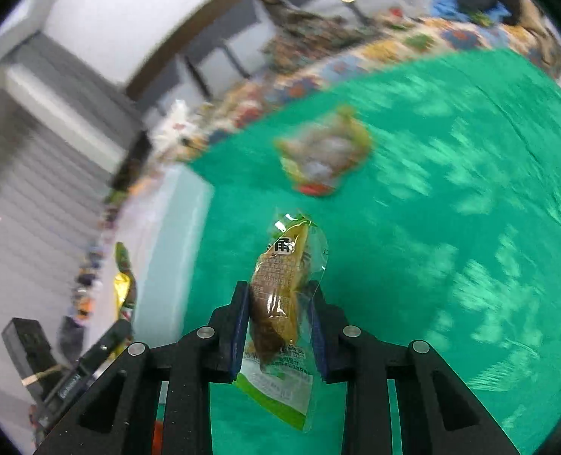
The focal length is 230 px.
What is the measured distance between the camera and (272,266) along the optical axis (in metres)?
0.105

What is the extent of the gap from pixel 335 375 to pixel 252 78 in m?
1.315

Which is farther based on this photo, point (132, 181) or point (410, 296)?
point (132, 181)

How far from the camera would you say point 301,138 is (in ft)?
1.006

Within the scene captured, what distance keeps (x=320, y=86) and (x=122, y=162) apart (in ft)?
5.050

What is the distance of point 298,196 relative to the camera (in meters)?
0.359

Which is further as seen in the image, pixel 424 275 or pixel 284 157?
pixel 284 157

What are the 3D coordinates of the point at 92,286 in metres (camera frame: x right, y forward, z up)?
(-0.926, 0.845, -0.294)

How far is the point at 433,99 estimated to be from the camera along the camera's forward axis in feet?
0.954

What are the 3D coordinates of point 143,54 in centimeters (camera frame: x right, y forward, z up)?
(-98.1, 111.4, 125.9)

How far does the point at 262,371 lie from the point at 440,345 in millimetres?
179

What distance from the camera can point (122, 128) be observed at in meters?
1.474

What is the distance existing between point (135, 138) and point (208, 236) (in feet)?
5.670

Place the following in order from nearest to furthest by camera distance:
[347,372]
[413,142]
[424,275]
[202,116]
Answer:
[347,372]
[424,275]
[413,142]
[202,116]

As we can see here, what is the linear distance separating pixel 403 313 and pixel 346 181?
19.7 cm

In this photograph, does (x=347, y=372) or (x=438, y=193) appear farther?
(x=438, y=193)

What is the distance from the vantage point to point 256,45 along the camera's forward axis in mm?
916

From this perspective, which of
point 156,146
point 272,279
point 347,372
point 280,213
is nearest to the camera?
point 347,372

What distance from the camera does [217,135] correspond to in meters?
0.924

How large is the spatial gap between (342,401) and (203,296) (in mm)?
279

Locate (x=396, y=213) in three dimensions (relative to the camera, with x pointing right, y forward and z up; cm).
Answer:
(13.9, 25.5, 1.7)

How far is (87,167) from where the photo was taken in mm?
1575

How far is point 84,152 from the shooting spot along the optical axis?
1420 millimetres
